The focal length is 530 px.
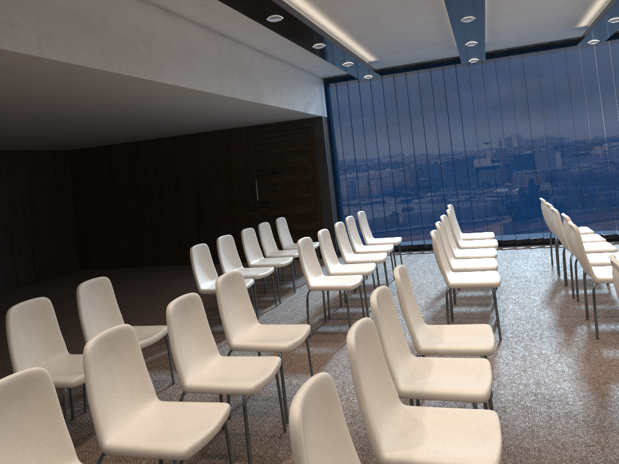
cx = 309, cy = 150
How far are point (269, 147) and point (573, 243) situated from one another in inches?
235

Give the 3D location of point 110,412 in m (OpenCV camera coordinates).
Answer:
(-0.92, 1.21, 2.45)

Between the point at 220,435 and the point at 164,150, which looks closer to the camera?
the point at 220,435

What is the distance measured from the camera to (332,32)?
20.7 feet

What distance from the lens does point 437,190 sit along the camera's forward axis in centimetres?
881

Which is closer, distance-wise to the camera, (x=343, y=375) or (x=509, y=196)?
(x=343, y=375)

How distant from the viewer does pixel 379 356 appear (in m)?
2.36

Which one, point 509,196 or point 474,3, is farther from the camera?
point 509,196

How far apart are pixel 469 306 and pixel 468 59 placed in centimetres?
378

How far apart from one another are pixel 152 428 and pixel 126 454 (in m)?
0.20

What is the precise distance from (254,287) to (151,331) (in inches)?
73.0

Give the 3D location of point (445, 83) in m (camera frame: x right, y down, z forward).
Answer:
(2.24, -1.10, 8.75)

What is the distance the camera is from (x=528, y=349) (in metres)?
4.12

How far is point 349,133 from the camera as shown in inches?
366

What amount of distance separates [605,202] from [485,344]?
20.0ft

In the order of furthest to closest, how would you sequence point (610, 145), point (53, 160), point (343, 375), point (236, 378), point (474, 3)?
point (53, 160) > point (610, 145) > point (474, 3) > point (343, 375) > point (236, 378)

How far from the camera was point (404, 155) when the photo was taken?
8.96 metres

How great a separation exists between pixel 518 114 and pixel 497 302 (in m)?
3.89

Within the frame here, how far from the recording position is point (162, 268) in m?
9.92

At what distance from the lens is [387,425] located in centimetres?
221

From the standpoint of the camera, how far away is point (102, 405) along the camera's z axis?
2397 millimetres

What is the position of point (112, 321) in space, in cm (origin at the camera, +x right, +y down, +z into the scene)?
(-155, 135, 417)

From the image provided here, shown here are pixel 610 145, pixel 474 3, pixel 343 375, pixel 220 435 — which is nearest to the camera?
pixel 220 435
